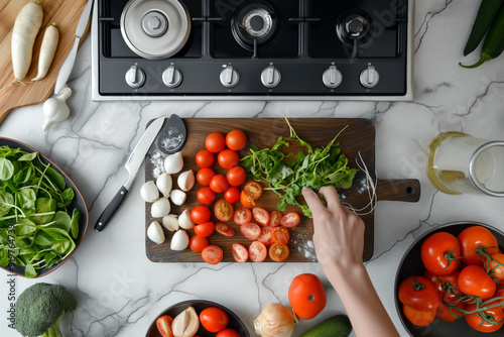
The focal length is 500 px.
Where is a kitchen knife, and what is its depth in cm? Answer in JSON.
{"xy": [131, 171], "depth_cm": 85.3}
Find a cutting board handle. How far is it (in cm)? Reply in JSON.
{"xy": [398, 190], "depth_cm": 84.4}
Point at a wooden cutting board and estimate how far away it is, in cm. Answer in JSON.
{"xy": [268, 199], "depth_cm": 85.9}
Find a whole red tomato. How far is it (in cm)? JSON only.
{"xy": [306, 296], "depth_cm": 80.8}
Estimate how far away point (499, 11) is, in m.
0.833
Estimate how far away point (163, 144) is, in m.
0.853
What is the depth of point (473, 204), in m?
0.872
